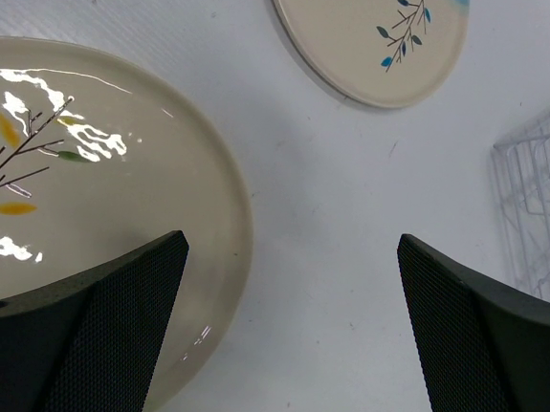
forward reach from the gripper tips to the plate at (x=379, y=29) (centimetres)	20.1
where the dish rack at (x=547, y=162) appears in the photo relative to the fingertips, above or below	above
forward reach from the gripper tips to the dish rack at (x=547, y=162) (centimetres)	24.1
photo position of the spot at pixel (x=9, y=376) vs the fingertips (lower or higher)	lower
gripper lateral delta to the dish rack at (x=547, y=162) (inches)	11.8 right
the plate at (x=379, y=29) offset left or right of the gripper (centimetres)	6.1 right
